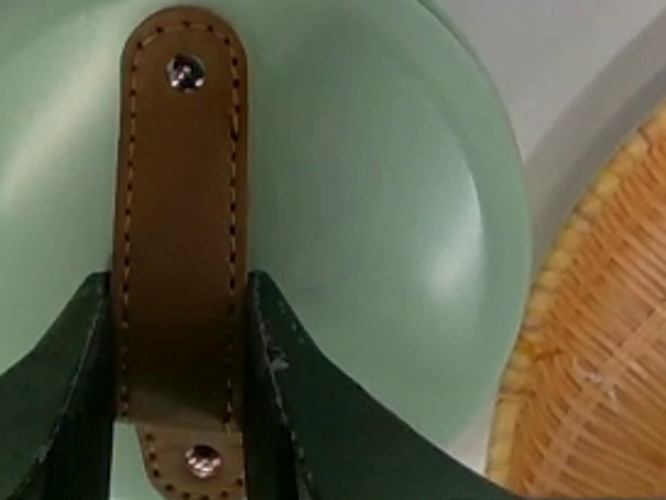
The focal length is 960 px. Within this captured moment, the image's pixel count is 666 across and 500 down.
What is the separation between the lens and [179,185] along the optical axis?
0.14 meters

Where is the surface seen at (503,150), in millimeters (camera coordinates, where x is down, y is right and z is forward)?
(-16, 26, 155)

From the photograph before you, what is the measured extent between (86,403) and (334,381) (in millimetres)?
25

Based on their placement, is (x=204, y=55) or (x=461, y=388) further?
(x=461, y=388)

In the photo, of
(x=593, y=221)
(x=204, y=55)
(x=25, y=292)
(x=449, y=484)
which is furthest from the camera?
(x=593, y=221)

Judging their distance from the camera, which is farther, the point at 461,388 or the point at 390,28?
the point at 461,388

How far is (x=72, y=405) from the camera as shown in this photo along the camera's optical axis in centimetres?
9.1

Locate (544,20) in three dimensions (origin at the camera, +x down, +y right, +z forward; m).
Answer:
(-0.074, 0.068, 0.314)

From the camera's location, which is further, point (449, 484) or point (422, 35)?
point (422, 35)

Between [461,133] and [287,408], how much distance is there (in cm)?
7.1

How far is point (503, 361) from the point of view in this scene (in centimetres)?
17.0

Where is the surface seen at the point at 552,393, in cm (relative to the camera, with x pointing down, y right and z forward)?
(4.5, 6.8, 32.2)

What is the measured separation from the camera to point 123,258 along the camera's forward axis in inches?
5.37

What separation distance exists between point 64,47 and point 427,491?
9.3 centimetres

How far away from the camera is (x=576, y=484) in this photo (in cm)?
32.3

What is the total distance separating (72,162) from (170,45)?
0.03 meters

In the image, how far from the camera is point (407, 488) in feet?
0.25

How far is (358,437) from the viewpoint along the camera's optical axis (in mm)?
88

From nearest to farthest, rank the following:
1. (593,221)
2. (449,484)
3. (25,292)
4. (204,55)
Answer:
(449,484) < (204,55) < (25,292) < (593,221)

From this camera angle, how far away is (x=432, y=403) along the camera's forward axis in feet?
0.55

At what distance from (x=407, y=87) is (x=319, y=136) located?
0.60 inches

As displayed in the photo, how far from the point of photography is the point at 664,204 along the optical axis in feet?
1.05

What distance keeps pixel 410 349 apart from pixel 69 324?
6.5 cm
